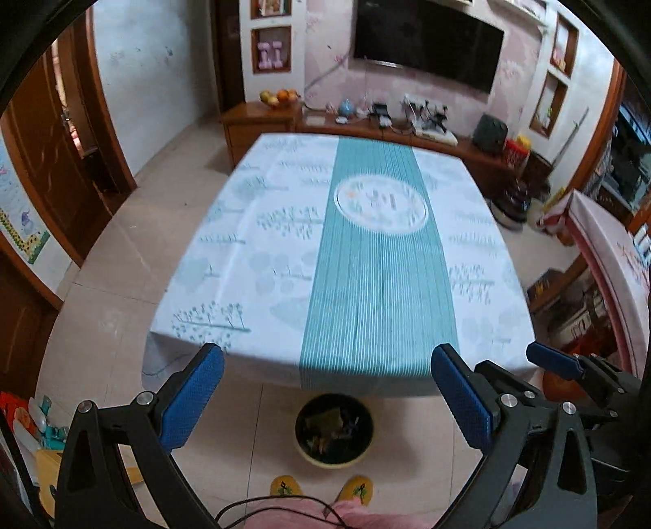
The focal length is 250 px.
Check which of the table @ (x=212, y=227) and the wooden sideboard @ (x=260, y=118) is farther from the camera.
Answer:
The more distant is the wooden sideboard.
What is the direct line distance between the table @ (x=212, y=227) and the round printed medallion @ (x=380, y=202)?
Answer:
~0.353 meters
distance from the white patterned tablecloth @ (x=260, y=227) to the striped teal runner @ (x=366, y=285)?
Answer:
Roughly 0.223 meters.
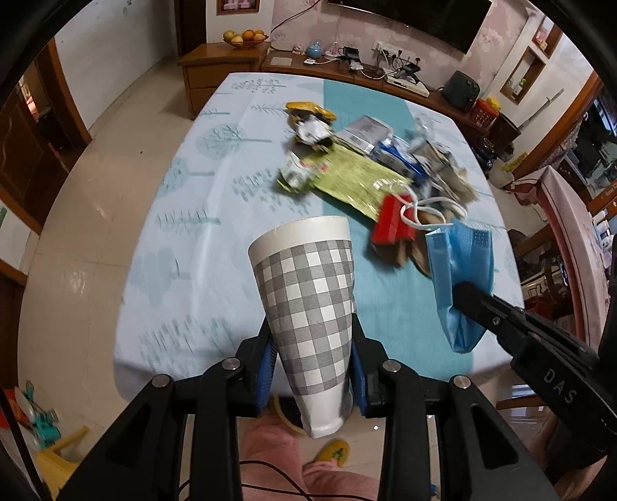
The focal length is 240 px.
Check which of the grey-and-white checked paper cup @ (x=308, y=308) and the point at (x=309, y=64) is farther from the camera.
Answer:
The more distant is the point at (x=309, y=64).
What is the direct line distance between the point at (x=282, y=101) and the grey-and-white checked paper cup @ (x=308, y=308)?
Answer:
~0.490 meters
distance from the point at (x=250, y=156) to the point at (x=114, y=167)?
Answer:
Roughly 1.478 meters.
